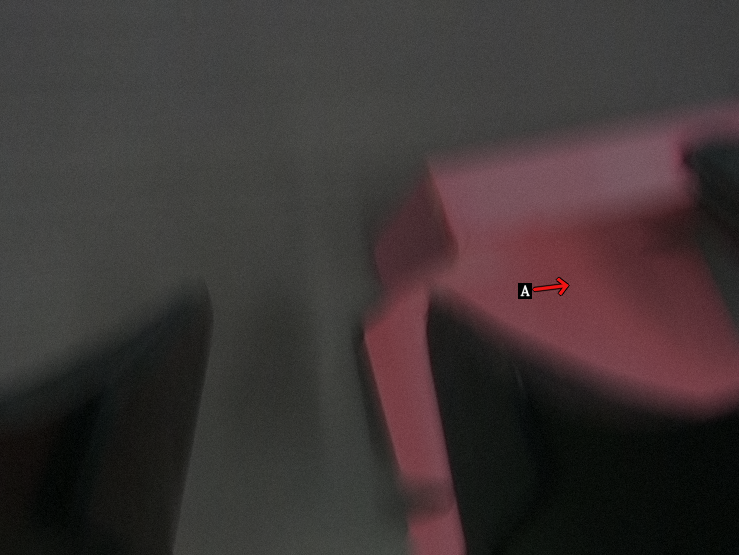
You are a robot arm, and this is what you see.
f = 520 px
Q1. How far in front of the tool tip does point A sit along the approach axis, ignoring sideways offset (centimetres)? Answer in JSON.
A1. {"estimate_cm": 4.6}

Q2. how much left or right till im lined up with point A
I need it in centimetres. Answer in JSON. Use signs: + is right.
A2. {"right_cm": 10.5}

